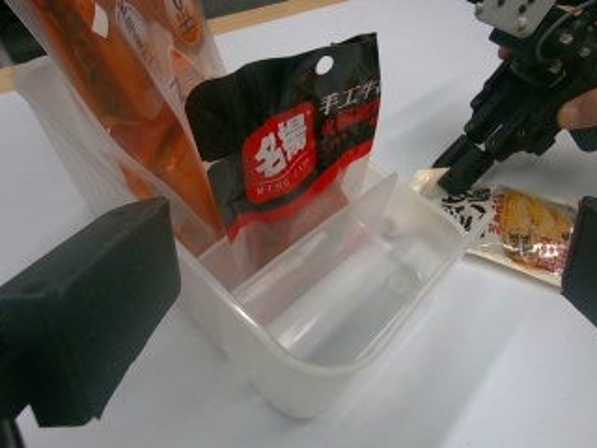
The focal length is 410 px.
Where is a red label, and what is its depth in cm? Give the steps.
Location: (278, 152)
Endpoints: (276, 116), (282, 195)
Size in pixels = √((282 − 276)² + (195 − 116)²) = 79 px
True size ≈ 3.2 cm
Depth = focal length × true size / size in pixels = 410 × 3.2 / 79 = 16.6 cm
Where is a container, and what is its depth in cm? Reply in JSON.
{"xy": [303, 322], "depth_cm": 24.0}
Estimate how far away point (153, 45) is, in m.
0.184
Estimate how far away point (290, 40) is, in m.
0.472
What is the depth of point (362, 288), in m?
0.261
